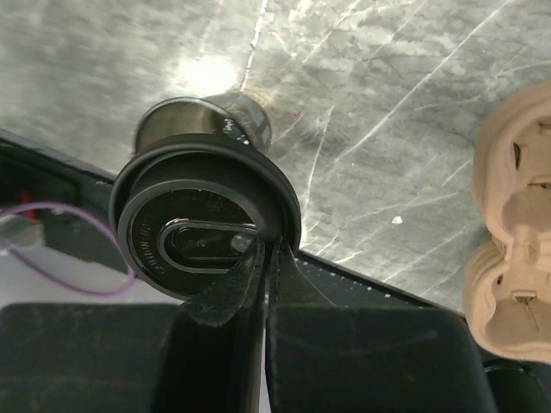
1. Estimate the distance between the camera and the lid at (207, 225).
14.4 cm
2. Point (80, 37) and point (261, 247): which of them is farther from the lens?
point (80, 37)
3. I'm trying to tell which is farther from the camera, point (97, 38) or point (53, 196).
point (53, 196)
4. Point (367, 102) — depth?
27.2 cm
